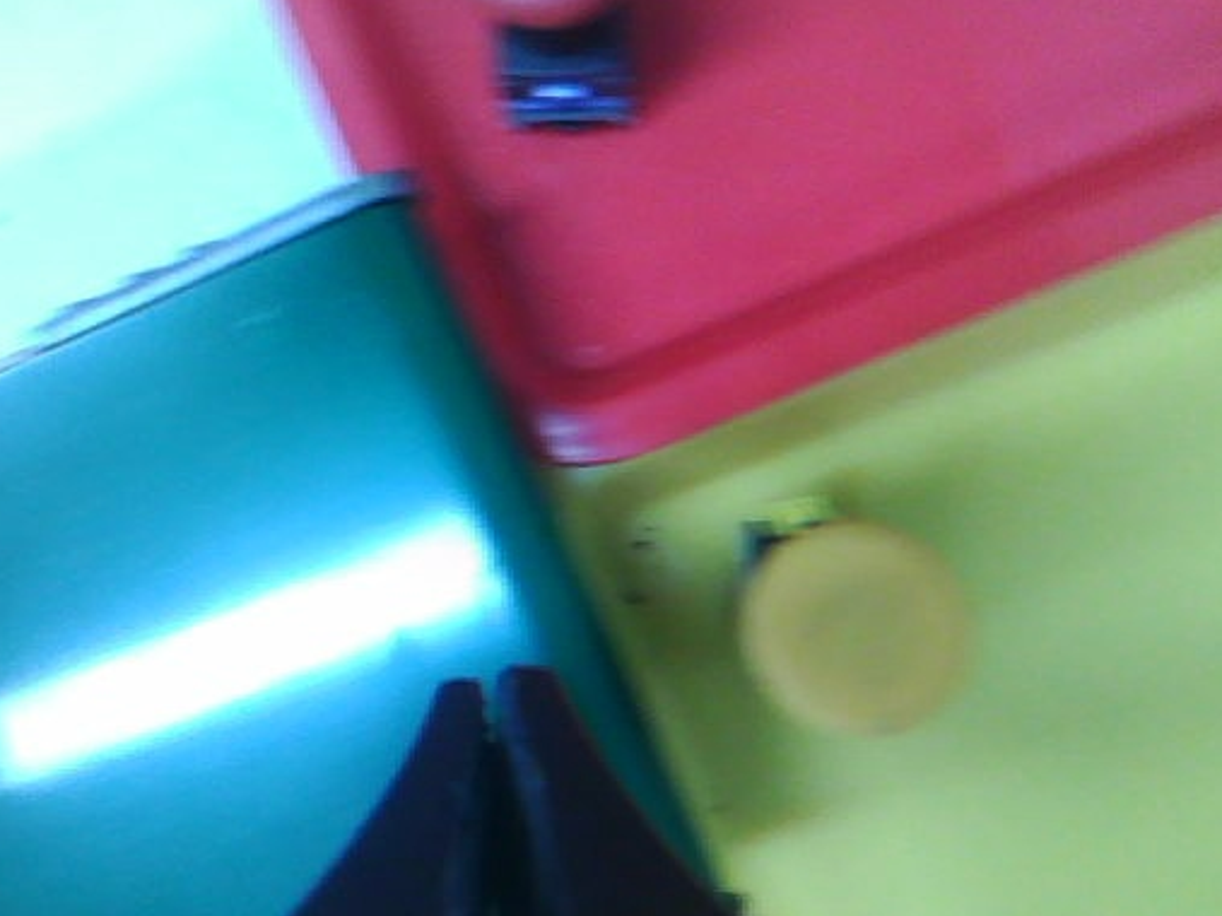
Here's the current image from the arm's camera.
nearer item, the yellow tray near column 1035, row 871 vs the yellow button ... yellow button
camera depth of the red tray near column 926, row 104 (cm) ... 28.4
required jaw opening for the yellow button (cm) ... 3.9
